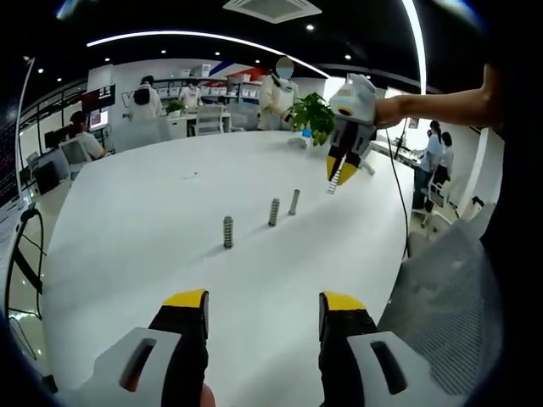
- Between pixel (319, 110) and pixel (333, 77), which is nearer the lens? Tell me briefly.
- Pixel (319, 110) is in front.
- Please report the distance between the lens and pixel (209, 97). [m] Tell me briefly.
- It's about 4.52 metres away.
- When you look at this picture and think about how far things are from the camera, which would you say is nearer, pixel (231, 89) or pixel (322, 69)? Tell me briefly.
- Pixel (231, 89) is closer to the camera.
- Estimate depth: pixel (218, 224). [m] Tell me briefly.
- The depth is 0.34 metres.
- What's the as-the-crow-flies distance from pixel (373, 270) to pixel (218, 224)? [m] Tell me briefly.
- Somewhere around 0.31 metres.
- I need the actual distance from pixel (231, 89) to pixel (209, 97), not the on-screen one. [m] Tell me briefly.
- Roughly 1.45 metres.
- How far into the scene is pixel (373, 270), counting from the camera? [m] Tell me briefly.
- 0.28 metres.
